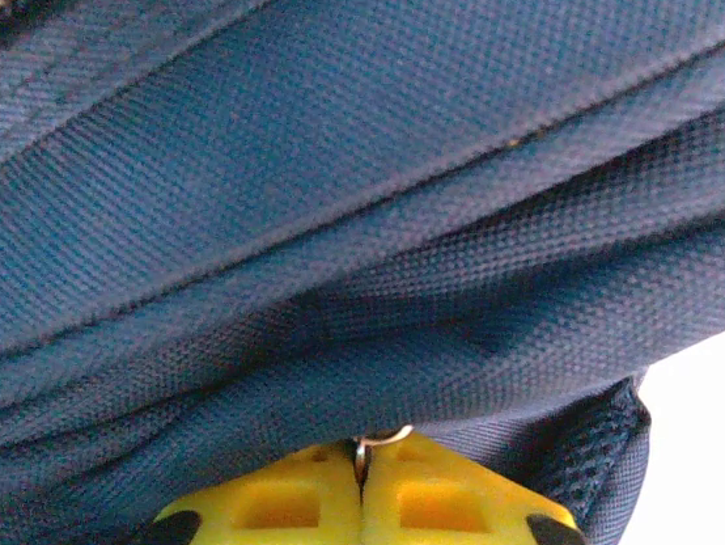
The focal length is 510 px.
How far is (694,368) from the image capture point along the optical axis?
0.235 meters

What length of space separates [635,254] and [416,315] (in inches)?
1.08

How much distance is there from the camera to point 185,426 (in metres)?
0.070

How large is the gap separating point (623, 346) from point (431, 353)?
23 millimetres

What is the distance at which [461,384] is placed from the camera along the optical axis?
64mm

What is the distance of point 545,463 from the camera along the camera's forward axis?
113 mm

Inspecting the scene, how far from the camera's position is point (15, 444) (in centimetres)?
7.0

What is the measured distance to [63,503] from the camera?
7.5cm

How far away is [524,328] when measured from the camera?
0.062 metres

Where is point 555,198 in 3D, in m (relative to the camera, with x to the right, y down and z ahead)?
(0.023, -0.009, 0.061)

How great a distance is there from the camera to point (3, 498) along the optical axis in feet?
0.232

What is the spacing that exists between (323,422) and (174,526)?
21mm

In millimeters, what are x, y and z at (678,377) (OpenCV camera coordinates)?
(143, 48, 231)

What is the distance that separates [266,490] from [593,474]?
73 mm
